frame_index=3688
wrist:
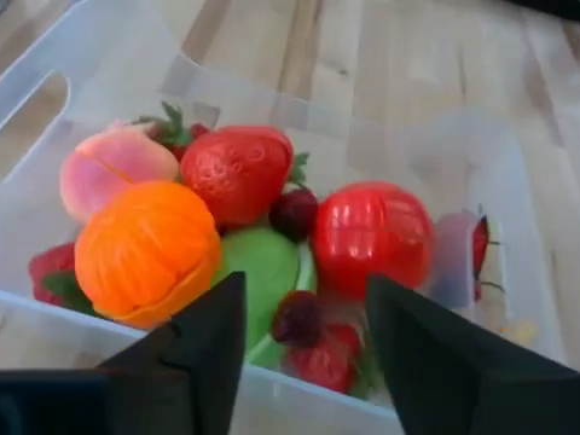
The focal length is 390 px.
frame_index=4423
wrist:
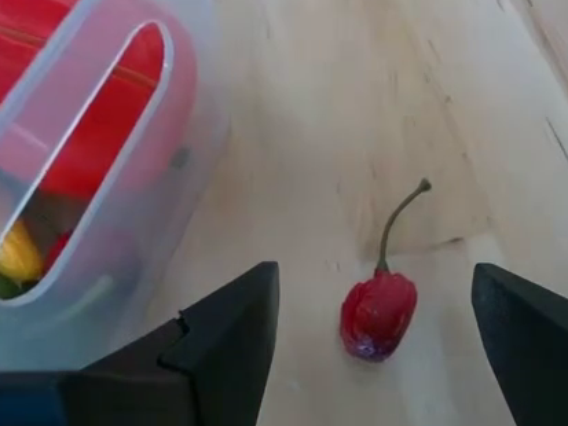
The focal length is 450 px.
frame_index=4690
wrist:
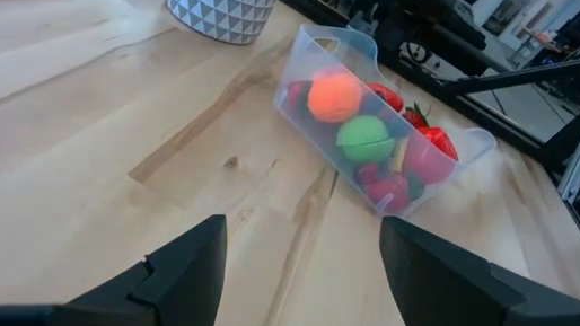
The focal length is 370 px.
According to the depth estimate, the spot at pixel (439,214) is 33 cm from the camera.
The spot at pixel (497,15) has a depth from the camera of 350 cm.
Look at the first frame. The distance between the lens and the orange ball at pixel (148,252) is 12 cm.
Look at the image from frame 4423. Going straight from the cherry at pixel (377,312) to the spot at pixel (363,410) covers 3 cm.
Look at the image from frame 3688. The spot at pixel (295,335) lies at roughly 14 cm from the camera.
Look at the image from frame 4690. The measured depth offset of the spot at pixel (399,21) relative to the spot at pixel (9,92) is 43 cm.
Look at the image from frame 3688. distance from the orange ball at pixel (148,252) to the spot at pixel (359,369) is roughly 10 cm
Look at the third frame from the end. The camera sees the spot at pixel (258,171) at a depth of 16 cm.
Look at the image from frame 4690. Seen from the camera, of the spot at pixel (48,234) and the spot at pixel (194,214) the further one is the spot at pixel (194,214).
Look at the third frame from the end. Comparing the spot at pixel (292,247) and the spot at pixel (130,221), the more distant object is the spot at pixel (292,247).
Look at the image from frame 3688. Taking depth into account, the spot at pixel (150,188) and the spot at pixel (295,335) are 7 cm apart.
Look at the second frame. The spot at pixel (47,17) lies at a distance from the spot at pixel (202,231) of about 7 cm.
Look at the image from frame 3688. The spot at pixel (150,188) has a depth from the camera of 13 cm.
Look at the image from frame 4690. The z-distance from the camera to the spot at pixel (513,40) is 356 cm.
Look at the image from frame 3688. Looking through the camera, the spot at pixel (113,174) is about 16 cm away.
